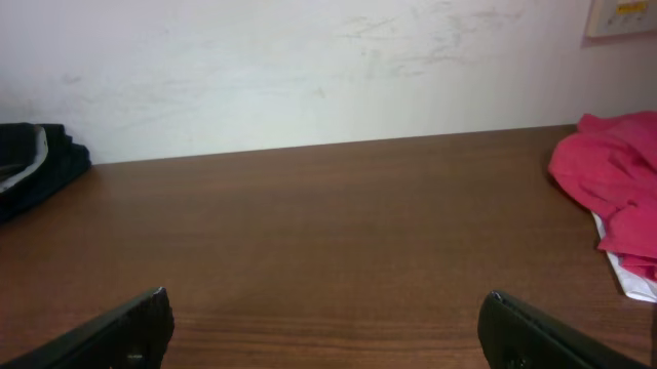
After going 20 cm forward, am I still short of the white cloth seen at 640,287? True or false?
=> False
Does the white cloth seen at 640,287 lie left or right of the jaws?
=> right
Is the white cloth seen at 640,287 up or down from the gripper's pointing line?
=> Down
